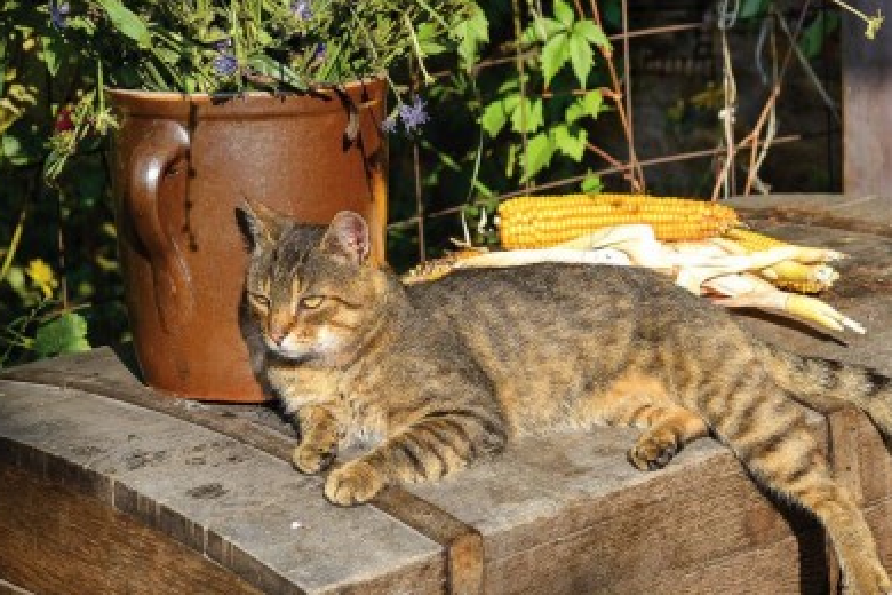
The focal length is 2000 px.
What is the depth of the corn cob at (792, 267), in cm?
322.1
